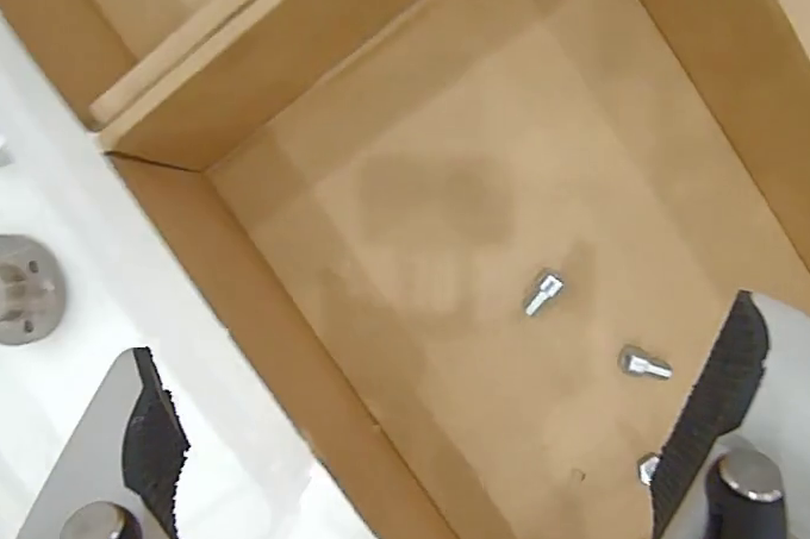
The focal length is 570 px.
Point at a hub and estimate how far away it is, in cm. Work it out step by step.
Position in the image: (7, 290)
Opposite edges: (9, 234), (9, 345)
Apparent span = 345 − 234 = 111 px
True span ≈ 5.4 cm
Distance from the camera = focal length × true span ÷ apparent span = 570 × 5.4 ÷ 111 = 27.7 cm
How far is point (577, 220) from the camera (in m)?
0.253
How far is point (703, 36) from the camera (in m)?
0.216
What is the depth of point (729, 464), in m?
0.079
